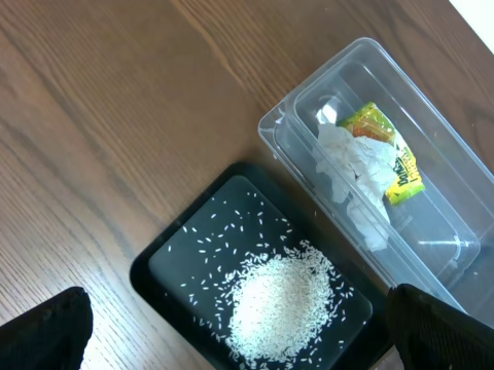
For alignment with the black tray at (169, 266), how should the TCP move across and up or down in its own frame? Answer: left 7.9 centimeters and down 18.5 centimeters
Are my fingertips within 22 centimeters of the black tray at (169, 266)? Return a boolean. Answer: false
